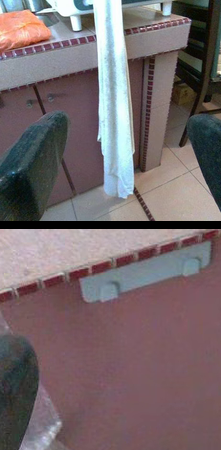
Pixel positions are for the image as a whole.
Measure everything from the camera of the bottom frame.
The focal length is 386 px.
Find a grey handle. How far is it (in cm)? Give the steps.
Position in the image: (145, 278)
Endpoints: (81, 293), (211, 254)
Size in pixels = √((211 − 81)² + (293 − 254)²) = 136 px
True size ≈ 14.9 cm
Distance = focal length × true size / size in pixels = 386 × 14.9 / 136 = 42.3 cm
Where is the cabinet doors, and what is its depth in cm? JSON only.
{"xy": [155, 379], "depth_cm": 53.4}
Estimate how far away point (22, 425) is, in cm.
9.4
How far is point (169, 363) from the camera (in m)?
0.525
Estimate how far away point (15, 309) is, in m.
0.364
